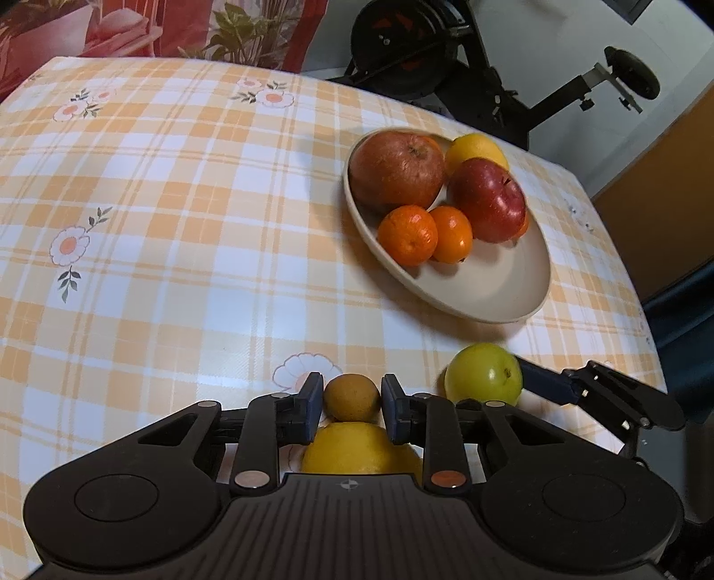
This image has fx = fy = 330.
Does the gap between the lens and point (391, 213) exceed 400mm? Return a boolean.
false
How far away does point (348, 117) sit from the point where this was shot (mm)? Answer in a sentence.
The camera is 300mm from point (348, 117).
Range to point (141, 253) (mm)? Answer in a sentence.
It's 171mm away.
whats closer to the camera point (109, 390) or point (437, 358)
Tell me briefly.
Looks like point (109, 390).
